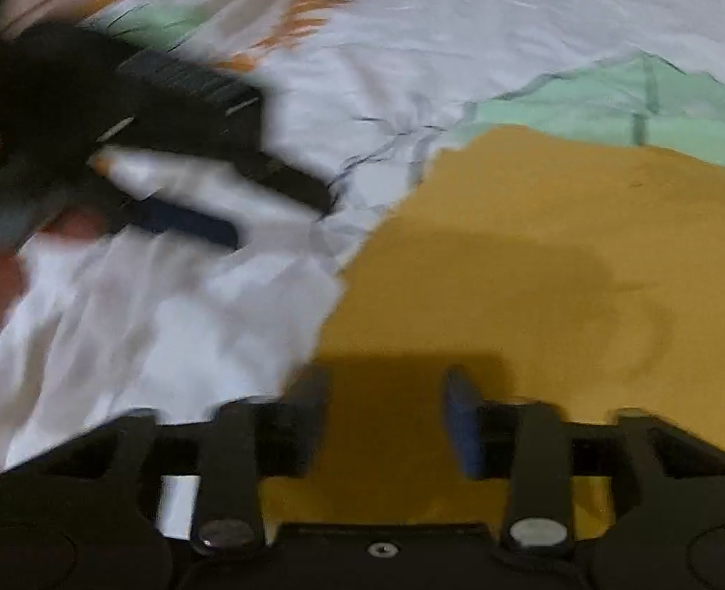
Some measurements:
Compared with the point at (x=527, y=438), the point at (x=392, y=92) is farther from the lens by 30.8 cm.
The z-distance from the camera to the point at (x=29, y=48) is 11.1 cm.
The point at (x=217, y=274) is at a depth of 27.5 cm.
The distance from the point at (x=590, y=165) to the point at (x=29, y=48) is 25.7 cm.
The estimated depth of the point at (x=16, y=415) from the camera is 24.3 cm.
